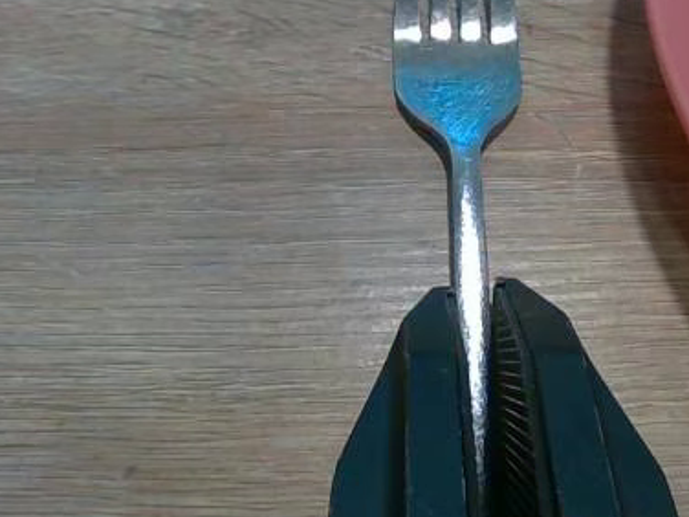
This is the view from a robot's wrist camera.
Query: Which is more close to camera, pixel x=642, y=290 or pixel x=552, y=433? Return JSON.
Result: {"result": "pixel x=552, y=433"}
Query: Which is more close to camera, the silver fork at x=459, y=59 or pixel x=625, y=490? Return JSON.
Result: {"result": "pixel x=625, y=490"}
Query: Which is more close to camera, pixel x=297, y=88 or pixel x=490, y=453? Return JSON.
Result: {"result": "pixel x=490, y=453"}
